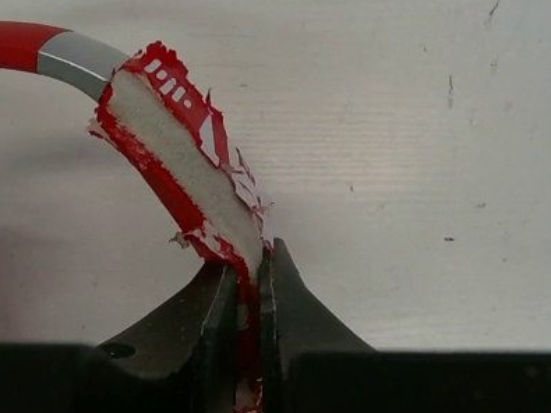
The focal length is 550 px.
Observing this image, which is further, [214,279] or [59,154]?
[59,154]

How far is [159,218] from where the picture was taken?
0.25 metres

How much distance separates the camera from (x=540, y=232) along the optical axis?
0.26m

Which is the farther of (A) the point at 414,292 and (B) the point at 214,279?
(A) the point at 414,292

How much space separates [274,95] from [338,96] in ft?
0.10

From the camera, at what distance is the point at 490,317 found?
25.5 centimetres

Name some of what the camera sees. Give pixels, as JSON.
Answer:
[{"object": "silver slider band", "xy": [82, 62]}]

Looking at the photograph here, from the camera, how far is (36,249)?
0.818 ft

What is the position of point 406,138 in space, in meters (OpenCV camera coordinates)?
(0.061, -0.032, 0.253)

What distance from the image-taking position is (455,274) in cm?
25.4

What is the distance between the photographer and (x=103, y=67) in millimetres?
114

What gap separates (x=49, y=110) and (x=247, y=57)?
9.4 cm

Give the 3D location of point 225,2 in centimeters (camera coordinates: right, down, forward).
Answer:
(-2.3, -9.5, 25.0)

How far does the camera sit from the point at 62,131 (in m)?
0.25

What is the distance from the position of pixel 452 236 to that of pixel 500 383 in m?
0.23

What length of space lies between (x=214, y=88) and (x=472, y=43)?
12.2 centimetres

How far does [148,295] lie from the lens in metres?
0.25

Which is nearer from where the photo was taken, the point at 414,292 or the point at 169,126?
the point at 169,126
